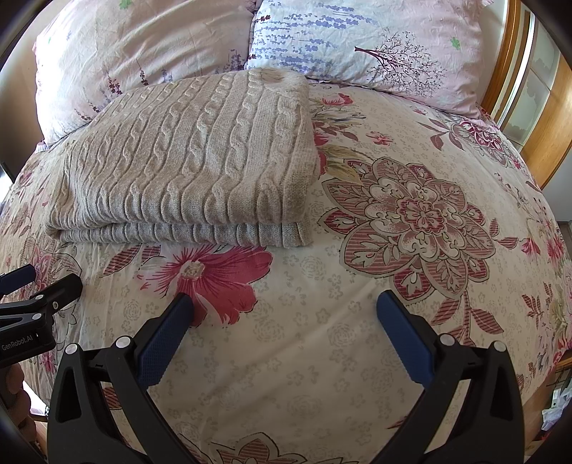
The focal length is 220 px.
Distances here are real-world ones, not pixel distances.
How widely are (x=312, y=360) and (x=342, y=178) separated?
122mm

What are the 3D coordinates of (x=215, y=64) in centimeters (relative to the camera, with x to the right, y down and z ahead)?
(-10.3, -24.4, 24.0)

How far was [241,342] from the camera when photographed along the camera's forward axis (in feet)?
0.304

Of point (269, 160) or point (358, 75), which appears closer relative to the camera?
point (269, 160)

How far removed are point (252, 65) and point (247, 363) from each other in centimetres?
33.4

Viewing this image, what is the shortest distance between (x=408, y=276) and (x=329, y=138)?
0.136 m

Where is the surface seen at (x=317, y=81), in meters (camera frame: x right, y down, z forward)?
(0.045, -0.215, 0.261)

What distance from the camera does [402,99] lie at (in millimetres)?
254

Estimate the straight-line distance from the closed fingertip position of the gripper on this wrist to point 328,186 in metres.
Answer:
0.077

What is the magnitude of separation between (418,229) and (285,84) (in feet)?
0.483

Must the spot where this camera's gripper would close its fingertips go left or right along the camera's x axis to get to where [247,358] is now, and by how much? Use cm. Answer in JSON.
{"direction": "left", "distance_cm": 1.9}

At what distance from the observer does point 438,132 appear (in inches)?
8.22

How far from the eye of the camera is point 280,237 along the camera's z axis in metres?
0.117

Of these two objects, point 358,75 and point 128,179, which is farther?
point 358,75

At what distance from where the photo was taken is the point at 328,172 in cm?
15.8

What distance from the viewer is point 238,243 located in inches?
4.76

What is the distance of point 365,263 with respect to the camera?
0.382 ft

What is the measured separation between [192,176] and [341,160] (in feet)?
0.375

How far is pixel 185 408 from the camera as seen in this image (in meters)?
0.071

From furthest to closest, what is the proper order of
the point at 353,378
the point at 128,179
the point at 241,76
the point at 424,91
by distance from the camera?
1. the point at 424,91
2. the point at 241,76
3. the point at 128,179
4. the point at 353,378

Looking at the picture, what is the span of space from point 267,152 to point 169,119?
0.274 ft

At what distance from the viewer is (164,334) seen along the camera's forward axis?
0.073 metres

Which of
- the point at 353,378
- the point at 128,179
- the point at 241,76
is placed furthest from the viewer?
the point at 241,76

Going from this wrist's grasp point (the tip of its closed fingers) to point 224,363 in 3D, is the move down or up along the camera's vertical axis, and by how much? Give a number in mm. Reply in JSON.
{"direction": "down", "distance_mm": 25}

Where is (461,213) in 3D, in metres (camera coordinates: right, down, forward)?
(0.143, -0.015, 0.138)

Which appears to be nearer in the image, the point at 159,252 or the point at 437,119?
the point at 159,252

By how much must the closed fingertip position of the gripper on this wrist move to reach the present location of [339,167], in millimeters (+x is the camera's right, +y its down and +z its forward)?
(40, -87, 32)
